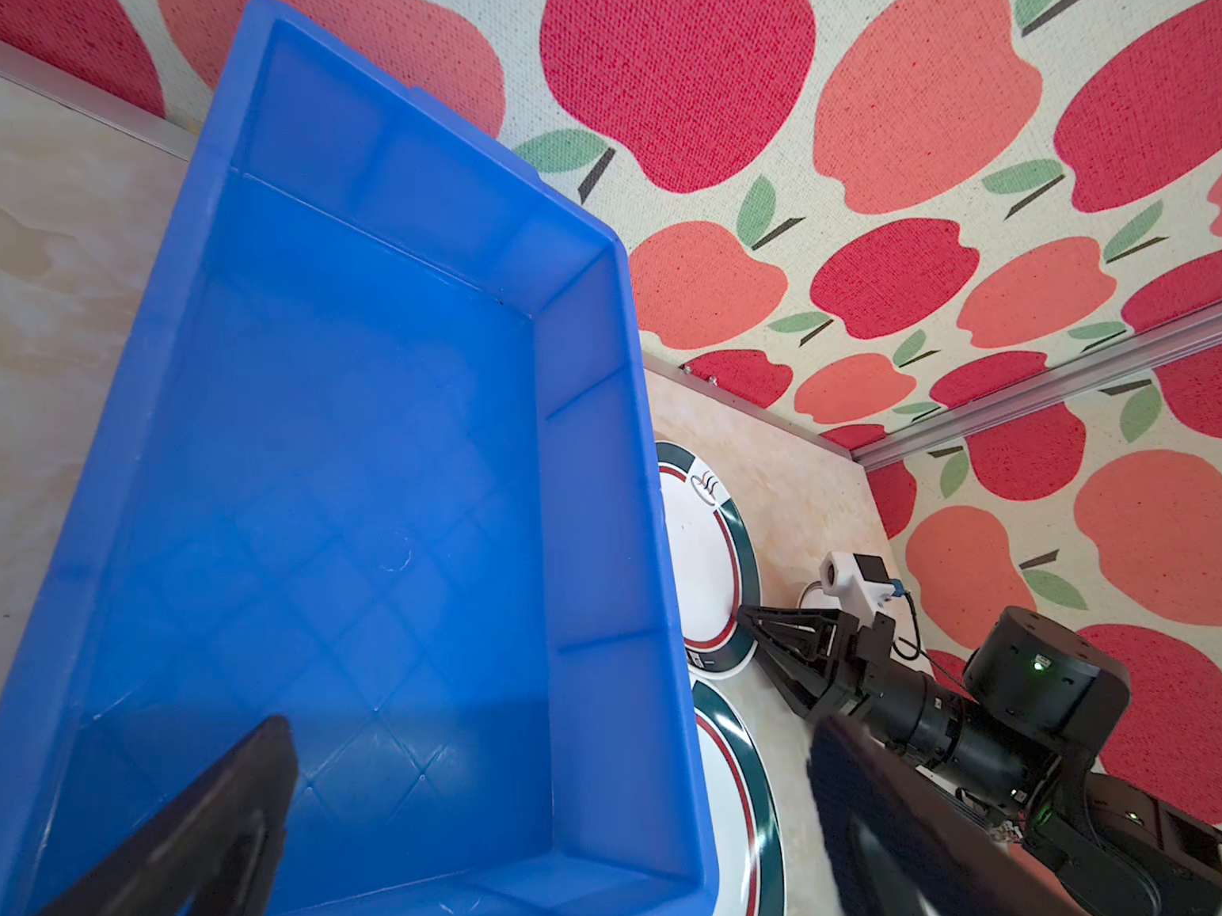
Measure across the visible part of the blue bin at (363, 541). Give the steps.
Actual span ≈ 23.9 cm
Edges: (89, 456), (685, 669)
Span in the image = √((685 − 89)² + (669 − 456)²) = 633 px
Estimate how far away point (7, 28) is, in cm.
27.5
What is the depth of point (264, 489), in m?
0.248
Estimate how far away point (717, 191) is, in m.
0.420
